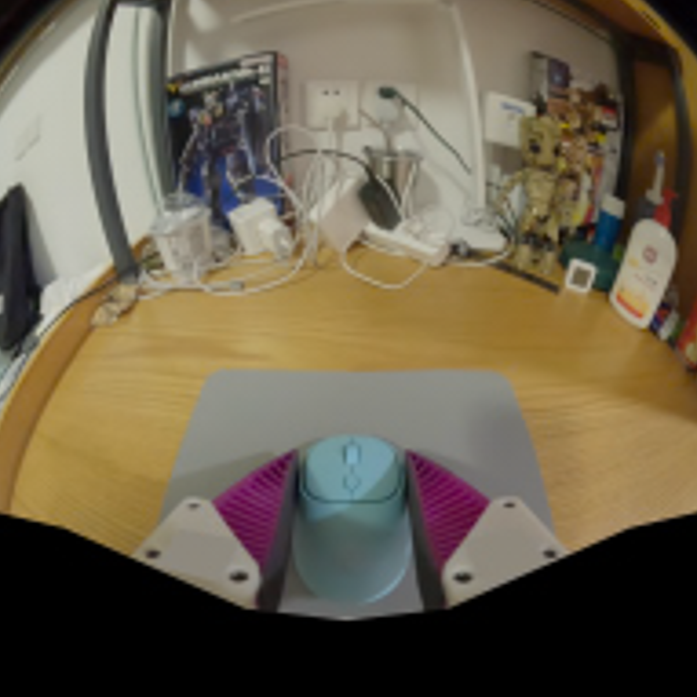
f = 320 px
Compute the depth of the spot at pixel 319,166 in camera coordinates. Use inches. 18.6
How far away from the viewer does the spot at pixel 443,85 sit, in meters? 0.364
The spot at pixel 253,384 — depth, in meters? 0.259
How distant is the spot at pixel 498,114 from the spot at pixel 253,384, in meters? 0.509
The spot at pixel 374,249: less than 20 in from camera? yes
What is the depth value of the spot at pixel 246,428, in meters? 0.227
